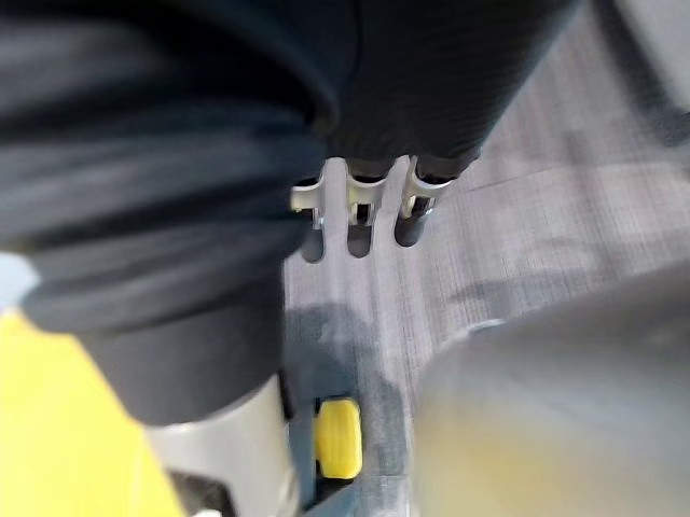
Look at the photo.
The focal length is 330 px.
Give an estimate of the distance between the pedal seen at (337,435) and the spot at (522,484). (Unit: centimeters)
43.0 cm
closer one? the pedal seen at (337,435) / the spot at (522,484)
the spot at (522,484)
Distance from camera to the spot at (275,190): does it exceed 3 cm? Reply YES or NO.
YES
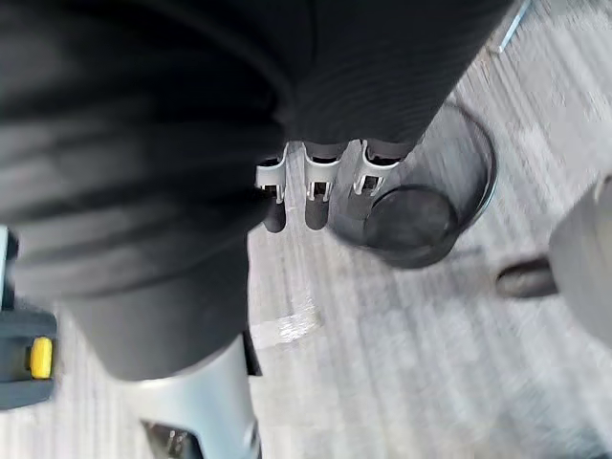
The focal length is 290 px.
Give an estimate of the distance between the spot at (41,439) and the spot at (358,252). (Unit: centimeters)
130.7 cm
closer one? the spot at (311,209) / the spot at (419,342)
the spot at (311,209)
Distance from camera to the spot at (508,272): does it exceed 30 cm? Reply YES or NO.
YES
